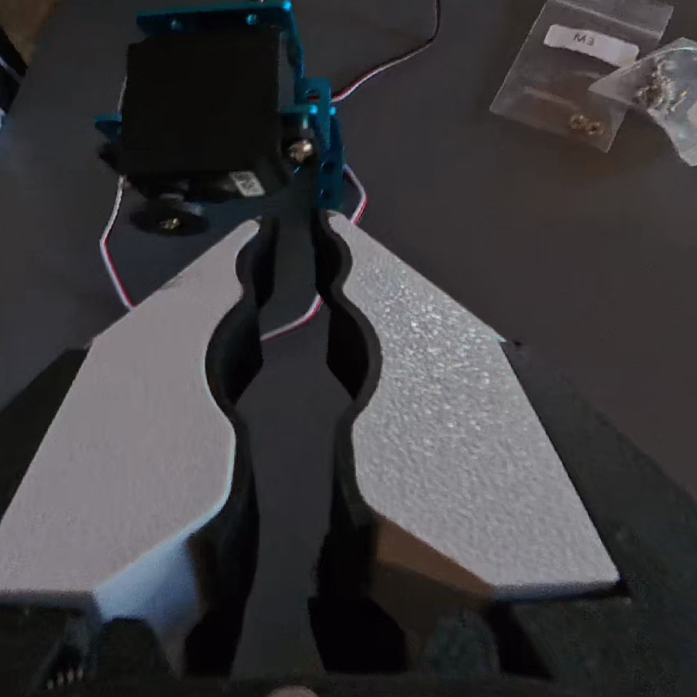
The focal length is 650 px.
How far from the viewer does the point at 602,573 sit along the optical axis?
7.0 centimetres

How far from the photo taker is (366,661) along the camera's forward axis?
0.527 ft

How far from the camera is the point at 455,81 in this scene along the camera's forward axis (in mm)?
219

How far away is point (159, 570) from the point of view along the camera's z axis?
0.224ft

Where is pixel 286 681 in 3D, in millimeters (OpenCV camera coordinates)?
(-5, 27, 56)

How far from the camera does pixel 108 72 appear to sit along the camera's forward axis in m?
0.24

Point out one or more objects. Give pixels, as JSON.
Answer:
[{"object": "thin blue side plate", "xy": [327, 162]}]

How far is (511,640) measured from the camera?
0.217 feet

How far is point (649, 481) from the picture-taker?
0.08 metres

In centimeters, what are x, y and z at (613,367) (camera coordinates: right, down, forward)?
(6.9, 0.4, 17.9)

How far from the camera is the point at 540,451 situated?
8.2cm

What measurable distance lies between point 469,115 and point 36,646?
0.648 ft
